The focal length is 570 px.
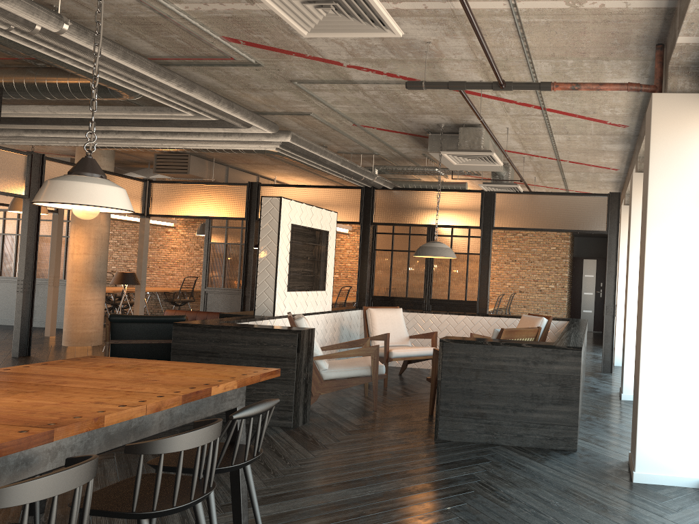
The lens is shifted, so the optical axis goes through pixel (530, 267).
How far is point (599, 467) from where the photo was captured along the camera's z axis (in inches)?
162

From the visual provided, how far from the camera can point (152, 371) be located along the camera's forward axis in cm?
284

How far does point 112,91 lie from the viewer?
192 inches

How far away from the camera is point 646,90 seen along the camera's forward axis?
13.5 feet

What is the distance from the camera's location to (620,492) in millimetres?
3657

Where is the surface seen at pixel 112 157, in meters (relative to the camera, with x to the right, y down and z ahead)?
(-6.66, -1.76, 9.06)

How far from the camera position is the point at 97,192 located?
2.40 metres

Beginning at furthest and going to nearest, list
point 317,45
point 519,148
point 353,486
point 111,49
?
1. point 519,148
2. point 317,45
3. point 111,49
4. point 353,486

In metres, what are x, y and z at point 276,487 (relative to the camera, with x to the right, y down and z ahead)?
(-1.54, 1.34, 3.46)

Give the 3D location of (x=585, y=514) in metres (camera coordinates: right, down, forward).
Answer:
(0.33, 1.43, 3.27)

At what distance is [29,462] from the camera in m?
1.77

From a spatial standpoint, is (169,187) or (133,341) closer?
(133,341)

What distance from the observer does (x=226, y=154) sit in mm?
8940

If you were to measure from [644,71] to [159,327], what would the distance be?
5.56m

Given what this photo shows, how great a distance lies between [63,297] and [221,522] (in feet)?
35.6

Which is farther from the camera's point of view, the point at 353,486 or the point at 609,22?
the point at 609,22

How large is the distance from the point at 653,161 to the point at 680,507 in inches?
88.1

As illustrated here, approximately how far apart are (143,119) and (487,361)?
4294 millimetres

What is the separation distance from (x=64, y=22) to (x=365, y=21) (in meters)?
1.92

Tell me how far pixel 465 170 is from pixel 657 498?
5553 mm

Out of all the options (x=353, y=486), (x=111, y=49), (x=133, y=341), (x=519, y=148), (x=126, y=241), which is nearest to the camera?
(x=353, y=486)

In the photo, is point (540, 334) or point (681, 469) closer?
point (681, 469)

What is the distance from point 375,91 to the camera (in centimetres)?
552
